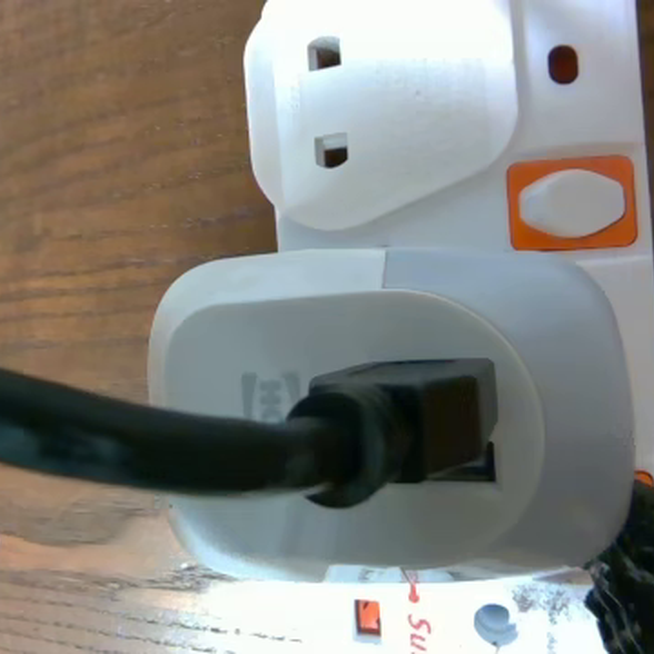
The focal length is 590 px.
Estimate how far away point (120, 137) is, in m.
0.158
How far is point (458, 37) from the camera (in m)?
0.099
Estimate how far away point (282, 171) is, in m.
0.110
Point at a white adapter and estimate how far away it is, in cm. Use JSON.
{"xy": [447, 111], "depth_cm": 10.0}
